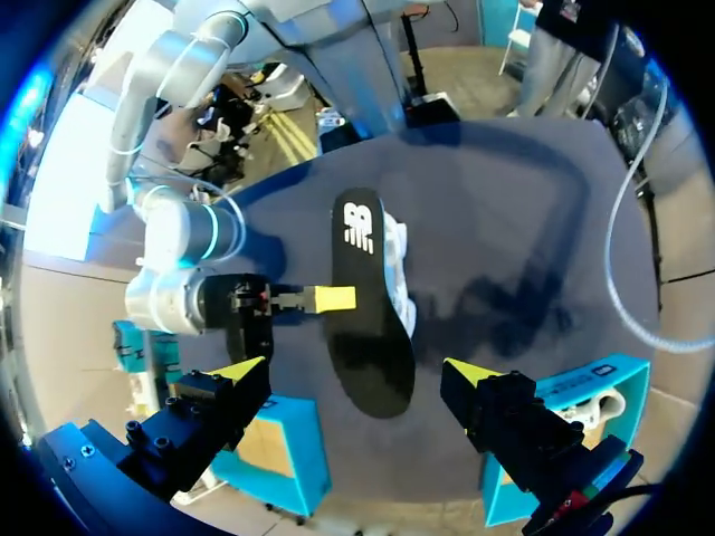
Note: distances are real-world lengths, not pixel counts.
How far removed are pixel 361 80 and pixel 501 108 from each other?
125.2cm

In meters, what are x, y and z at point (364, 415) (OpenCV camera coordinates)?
(0.021, 0.324, 0.469)

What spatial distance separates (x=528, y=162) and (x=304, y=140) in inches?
66.52

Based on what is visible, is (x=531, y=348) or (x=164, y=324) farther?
(x=531, y=348)

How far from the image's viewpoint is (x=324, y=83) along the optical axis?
2.106 ft

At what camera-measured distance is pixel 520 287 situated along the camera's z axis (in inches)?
15.60

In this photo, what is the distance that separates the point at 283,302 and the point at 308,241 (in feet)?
1.201

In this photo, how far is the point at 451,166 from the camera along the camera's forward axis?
1.560 ft

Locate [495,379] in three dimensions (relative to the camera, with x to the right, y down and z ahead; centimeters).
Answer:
(5.0, 3.8, 6.8)

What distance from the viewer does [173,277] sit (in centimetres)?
24.6

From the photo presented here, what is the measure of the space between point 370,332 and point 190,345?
32.93 inches

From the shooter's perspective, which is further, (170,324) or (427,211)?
(427,211)

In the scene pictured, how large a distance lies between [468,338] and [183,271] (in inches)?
19.79

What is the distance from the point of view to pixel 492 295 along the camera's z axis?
0.417 m

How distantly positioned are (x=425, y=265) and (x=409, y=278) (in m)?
0.043

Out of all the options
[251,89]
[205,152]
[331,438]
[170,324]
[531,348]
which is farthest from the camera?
[251,89]

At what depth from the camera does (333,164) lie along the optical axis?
0.586 m

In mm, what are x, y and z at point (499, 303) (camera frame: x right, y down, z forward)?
(289, 59, 409)

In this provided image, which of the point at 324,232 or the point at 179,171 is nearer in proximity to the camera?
the point at 324,232

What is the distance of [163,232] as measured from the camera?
0.266m

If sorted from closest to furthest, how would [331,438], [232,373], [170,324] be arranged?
[232,373]
[170,324]
[331,438]

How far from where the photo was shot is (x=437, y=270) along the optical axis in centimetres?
46.3

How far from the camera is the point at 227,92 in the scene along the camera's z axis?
1.597 metres
